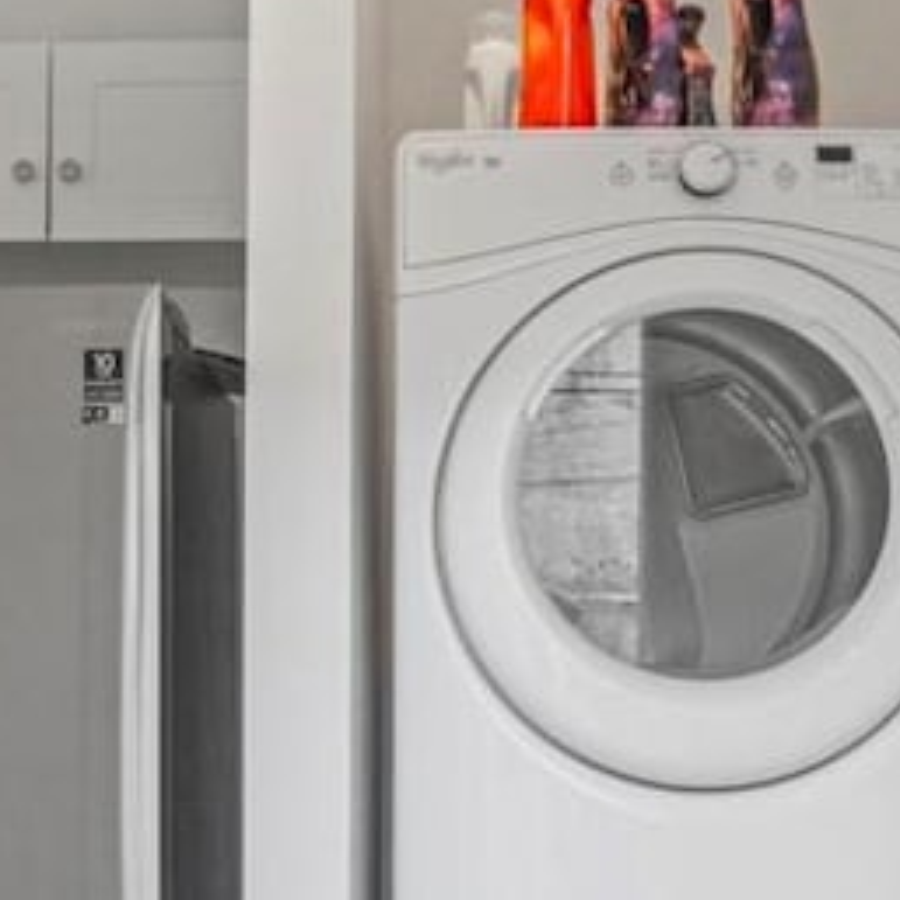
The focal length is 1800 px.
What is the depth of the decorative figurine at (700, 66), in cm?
206.8
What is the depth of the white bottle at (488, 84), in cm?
216.4
